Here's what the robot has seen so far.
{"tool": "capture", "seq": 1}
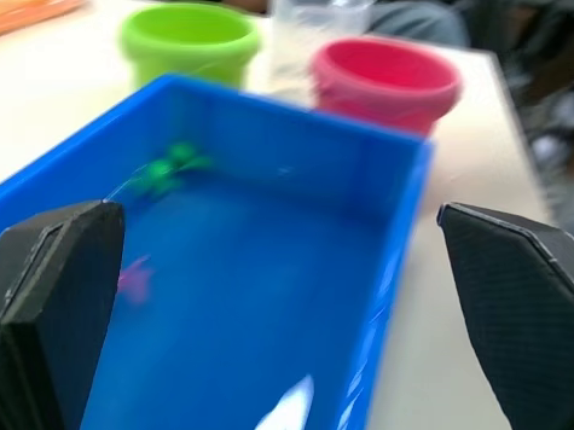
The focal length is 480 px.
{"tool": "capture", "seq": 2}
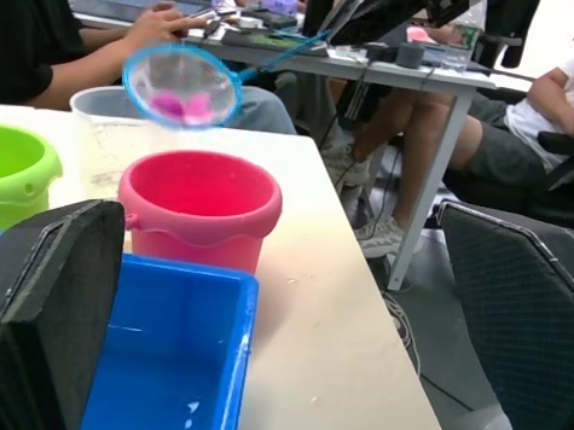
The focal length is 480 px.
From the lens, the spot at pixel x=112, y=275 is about 8.9 cm away.
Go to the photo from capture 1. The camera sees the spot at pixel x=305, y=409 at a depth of 21.8 cm.
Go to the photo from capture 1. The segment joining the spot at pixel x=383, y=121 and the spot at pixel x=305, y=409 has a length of 20.7 cm.
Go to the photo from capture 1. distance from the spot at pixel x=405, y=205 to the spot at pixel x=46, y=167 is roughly 18.5 cm
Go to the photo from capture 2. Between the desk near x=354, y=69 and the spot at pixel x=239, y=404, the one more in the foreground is the spot at pixel x=239, y=404.
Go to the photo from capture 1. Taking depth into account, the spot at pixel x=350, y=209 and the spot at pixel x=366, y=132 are 5.3 cm apart.
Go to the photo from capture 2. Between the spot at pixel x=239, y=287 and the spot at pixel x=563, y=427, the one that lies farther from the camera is the spot at pixel x=239, y=287.
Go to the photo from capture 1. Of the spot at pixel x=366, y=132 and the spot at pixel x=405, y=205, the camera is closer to the spot at pixel x=405, y=205.
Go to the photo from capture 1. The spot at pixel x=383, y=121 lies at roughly 34.1 cm from the camera.
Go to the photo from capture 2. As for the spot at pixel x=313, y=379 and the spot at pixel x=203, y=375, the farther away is the spot at pixel x=313, y=379.
